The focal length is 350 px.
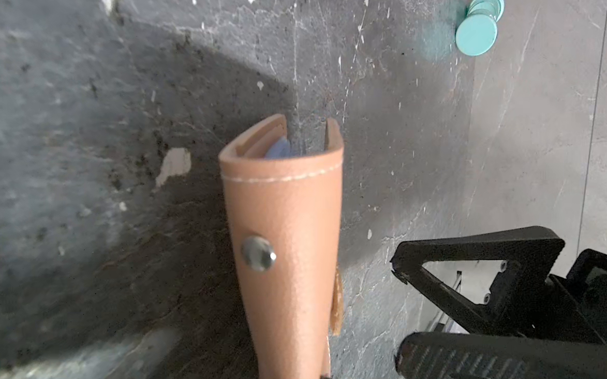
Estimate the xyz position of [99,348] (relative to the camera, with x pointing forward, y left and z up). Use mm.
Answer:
(81, 49, -36)

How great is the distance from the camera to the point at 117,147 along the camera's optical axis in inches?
3.26

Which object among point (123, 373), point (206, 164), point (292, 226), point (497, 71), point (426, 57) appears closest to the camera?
point (292, 226)

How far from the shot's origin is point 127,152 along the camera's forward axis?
0.279 ft

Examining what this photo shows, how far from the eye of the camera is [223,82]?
0.111 m

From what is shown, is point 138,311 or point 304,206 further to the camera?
point 138,311

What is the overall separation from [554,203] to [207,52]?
68.9 cm

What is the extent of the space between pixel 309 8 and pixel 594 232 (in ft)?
2.177

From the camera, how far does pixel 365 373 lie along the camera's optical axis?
0.811ft

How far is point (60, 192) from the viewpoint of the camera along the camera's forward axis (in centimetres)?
7.3

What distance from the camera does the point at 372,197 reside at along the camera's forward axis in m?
0.231

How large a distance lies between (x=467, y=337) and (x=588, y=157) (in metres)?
0.634

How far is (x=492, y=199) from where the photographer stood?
0.653m

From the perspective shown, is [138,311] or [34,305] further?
[138,311]

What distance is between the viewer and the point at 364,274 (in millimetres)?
230

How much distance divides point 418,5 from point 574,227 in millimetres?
519

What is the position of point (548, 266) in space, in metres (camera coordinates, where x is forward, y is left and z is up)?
(0.173, -0.121, -0.036)

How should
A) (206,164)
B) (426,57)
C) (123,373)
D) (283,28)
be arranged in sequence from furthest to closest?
(426,57), (283,28), (206,164), (123,373)

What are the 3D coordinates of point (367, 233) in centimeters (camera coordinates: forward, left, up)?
(22.9, -4.2, -2.7)

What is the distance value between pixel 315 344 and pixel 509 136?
0.685 m

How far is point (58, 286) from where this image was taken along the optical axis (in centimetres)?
7.3

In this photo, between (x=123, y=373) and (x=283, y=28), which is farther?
(x=283, y=28)
